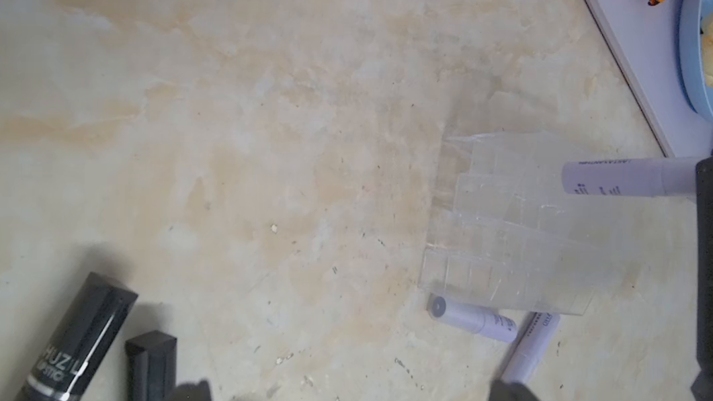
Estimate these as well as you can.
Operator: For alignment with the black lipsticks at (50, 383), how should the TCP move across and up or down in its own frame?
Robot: left by 10.1 cm, then down by 5.5 cm
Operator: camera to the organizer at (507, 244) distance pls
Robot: around 33.8 cm
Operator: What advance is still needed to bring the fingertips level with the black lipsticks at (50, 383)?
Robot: around 4.3 cm
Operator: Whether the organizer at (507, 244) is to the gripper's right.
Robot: yep
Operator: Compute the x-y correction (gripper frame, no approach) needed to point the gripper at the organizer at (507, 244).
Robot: right by 12.7 cm, then down by 13.0 cm
